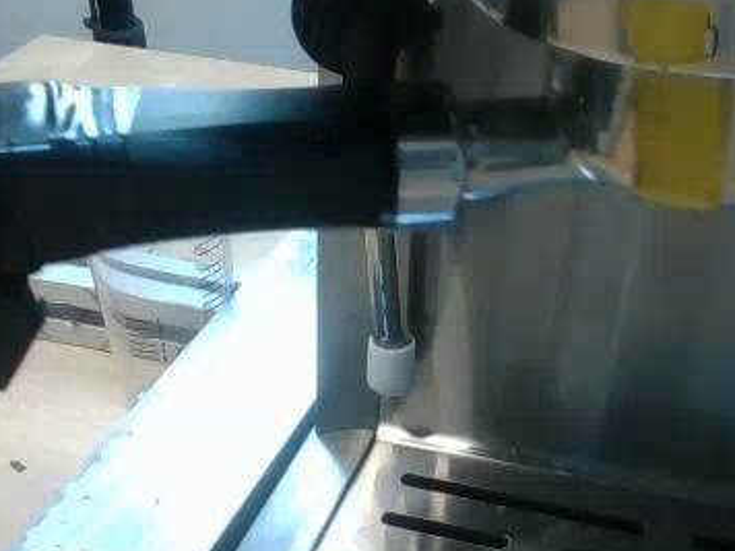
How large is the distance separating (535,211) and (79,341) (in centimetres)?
25.3

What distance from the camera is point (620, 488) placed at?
0.331 metres

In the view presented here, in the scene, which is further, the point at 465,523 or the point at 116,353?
the point at 116,353

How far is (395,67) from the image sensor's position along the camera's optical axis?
0.296 meters

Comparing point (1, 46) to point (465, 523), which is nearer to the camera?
point (465, 523)

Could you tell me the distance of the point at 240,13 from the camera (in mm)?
1148

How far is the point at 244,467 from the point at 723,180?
7.27 inches

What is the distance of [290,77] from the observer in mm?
736

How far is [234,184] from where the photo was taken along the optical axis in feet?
0.711

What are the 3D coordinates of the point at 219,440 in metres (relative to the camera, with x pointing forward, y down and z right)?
(0.366, 0.048, -0.043)

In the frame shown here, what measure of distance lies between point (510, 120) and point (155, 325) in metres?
0.226

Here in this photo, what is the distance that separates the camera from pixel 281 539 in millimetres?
325

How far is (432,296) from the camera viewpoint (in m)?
0.327

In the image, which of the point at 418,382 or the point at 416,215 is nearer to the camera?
the point at 416,215

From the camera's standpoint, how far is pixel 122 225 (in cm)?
21.4

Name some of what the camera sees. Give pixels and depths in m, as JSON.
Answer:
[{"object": "espresso machine", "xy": [649, 325], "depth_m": 0.309}, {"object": "dark handle", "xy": [172, 166], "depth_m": 0.209}, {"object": "holder", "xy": [711, 116], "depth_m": 0.206}]

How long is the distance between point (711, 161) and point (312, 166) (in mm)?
68

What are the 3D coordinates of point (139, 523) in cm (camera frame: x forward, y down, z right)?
(33.8, 6.6, -6.1)
